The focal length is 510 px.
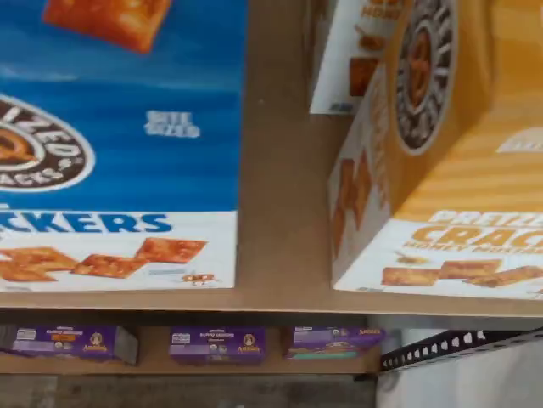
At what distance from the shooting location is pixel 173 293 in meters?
0.308

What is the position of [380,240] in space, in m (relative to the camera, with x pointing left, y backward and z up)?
(-0.043, -0.217, -0.011)

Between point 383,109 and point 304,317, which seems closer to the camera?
point 383,109

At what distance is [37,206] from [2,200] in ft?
0.037

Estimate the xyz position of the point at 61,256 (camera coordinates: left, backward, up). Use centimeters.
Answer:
(9.8, -23.2, -1.9)

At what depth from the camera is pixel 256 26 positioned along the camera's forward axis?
0.379 meters

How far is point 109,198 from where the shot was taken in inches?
6.89

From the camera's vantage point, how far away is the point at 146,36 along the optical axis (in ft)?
0.376

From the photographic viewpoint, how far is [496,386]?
767 millimetres

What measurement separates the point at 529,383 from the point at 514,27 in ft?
2.173

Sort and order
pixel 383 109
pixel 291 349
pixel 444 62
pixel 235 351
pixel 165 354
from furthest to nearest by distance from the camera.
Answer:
pixel 165 354, pixel 291 349, pixel 235 351, pixel 383 109, pixel 444 62

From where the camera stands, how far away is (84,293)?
0.304 m

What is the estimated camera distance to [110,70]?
11.4 centimetres

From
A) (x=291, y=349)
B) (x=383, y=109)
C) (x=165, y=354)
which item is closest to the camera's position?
(x=383, y=109)

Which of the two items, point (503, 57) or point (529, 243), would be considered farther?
point (529, 243)

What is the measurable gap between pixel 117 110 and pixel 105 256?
0.406ft

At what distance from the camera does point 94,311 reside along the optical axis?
0.318 meters

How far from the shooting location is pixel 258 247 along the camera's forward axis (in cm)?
32.2

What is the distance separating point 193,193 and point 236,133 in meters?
0.043

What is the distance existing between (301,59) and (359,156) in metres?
0.153

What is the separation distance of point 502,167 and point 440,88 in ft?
0.094

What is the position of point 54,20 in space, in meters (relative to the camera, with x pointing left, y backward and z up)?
(0.049, -0.113, 0.042)

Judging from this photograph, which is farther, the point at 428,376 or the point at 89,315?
the point at 428,376
